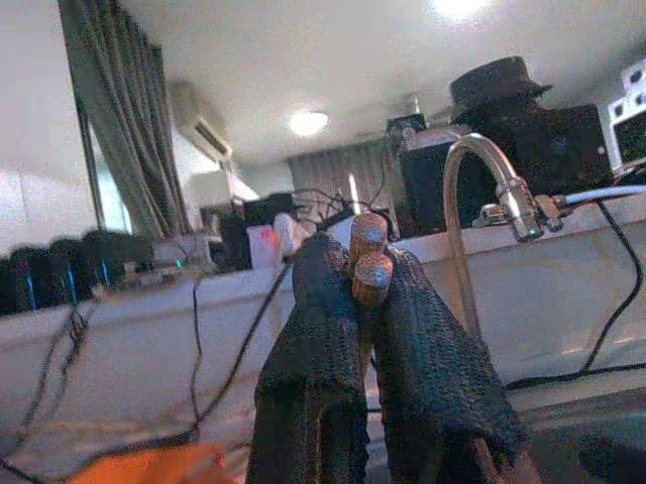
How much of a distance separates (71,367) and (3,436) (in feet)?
0.41

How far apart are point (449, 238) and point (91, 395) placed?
1.683ft

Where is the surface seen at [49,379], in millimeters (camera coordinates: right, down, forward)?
(-369, 180, 540)

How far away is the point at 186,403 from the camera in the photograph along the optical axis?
52.9 cm

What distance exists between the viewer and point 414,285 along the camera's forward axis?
7.8 centimetres

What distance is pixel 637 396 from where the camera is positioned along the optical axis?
46.4 cm

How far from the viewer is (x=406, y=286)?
0.255 ft

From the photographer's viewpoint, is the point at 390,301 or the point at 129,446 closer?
the point at 390,301

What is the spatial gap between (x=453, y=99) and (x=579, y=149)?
0.23 metres

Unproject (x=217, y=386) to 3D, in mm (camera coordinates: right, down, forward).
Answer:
(-140, 185, 528)

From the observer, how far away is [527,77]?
0.66 m

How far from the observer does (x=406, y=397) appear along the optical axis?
0.202 ft

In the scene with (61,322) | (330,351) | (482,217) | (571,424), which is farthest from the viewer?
(61,322)

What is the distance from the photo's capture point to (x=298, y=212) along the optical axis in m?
0.62

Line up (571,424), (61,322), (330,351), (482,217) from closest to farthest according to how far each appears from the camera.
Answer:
1. (330,351)
2. (482,217)
3. (571,424)
4. (61,322)

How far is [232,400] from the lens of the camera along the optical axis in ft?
1.75

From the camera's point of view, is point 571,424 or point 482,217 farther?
point 571,424

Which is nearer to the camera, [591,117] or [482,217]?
[482,217]

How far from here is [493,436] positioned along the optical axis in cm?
5.6

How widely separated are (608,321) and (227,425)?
1.666ft

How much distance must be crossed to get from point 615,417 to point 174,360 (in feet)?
1.73

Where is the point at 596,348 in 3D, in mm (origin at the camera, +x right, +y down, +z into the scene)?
(356, 136, 527)

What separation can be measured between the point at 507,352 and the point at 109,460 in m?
0.50
